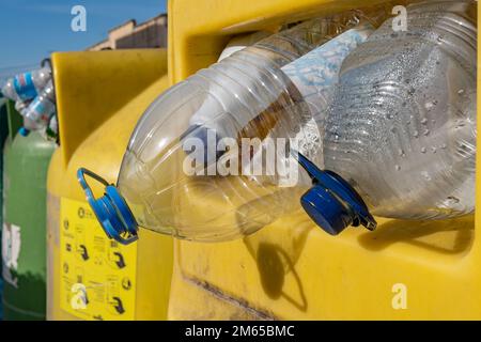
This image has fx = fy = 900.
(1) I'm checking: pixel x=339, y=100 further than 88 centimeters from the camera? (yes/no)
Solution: No.
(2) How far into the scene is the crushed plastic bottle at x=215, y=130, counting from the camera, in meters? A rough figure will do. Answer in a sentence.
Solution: The crushed plastic bottle at x=215, y=130 appears at a camera distance of 0.67 meters.
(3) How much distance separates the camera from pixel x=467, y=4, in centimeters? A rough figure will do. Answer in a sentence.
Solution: The estimated depth of pixel x=467, y=4 from the camera is 60 centimeters.
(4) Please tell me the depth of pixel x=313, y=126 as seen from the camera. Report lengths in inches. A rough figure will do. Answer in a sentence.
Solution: Pixel x=313, y=126 sits 27 inches from the camera.
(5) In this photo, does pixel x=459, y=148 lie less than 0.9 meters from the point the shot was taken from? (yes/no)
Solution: Yes.
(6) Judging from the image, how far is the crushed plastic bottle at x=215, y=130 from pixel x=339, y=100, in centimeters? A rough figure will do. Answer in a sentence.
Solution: The 3D distance between the crushed plastic bottle at x=215, y=130 and pixel x=339, y=100 comes to 9 centimeters.
